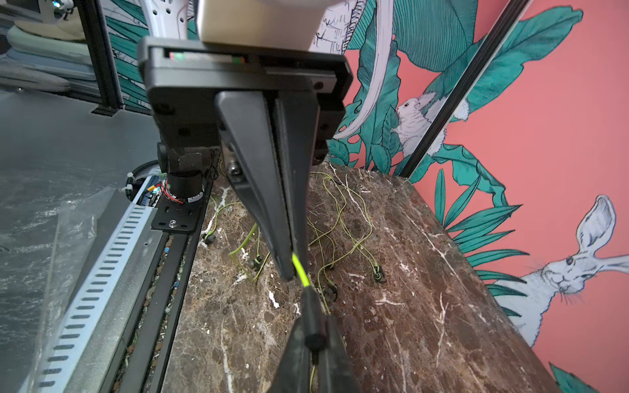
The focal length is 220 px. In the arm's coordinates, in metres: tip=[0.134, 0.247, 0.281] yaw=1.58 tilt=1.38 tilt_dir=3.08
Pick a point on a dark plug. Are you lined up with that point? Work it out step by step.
Dark plug: pixel (311, 313)
Going straight down, the gripper lands at: (313, 327)
Error right in the picture ≈ -0.006 m
Error up in the picture ≈ -0.003 m
Picture right, in the arm's axes = (cos(yaw), sin(yaw)) = (cos(1.58), sin(1.58)) = (-0.009, 1.000)
Picture up, in the arm's axes = (-sin(yaw), cos(yaw)) = (-1.000, -0.009)
Move = error right * picture right + error up * picture up = -0.006 * (-0.009, 1.000) + (-0.003) * (-1.000, -0.009) = (0.003, -0.006) m
Goal = tip + move = (0.134, 0.247) + (0.003, -0.006) = (0.137, 0.241) m
Distance to move = sqrt(0.003^2 + (-0.006)^2) = 0.007 m
Lined up (within 0.02 m)? 0.007 < 0.02, so yes
